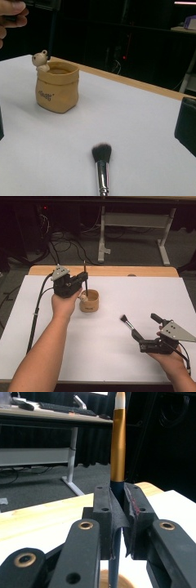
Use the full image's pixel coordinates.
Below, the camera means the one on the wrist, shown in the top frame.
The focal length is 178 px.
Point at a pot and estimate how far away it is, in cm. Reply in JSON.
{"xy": [58, 87], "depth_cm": 30.4}
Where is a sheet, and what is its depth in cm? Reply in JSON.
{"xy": [47, 146], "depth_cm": 25.4}
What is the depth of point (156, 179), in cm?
21.1
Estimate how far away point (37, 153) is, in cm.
24.1
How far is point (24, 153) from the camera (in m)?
0.240
